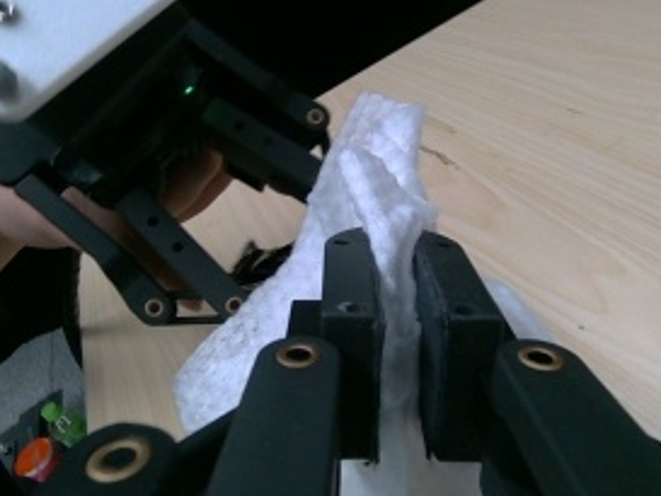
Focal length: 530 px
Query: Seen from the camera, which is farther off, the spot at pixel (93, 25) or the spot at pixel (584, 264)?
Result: the spot at pixel (584, 264)
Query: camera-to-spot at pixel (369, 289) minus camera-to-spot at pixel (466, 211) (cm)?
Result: -21.7 centimeters
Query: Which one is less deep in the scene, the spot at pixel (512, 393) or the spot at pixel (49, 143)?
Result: the spot at pixel (512, 393)
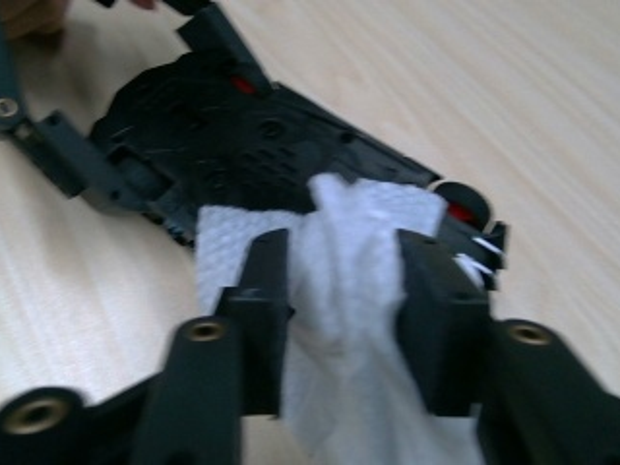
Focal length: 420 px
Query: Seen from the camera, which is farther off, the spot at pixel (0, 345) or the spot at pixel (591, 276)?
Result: the spot at pixel (591, 276)
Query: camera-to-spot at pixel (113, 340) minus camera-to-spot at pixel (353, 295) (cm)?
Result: 4.4 centimeters
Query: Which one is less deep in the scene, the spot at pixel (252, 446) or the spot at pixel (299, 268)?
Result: the spot at pixel (299, 268)
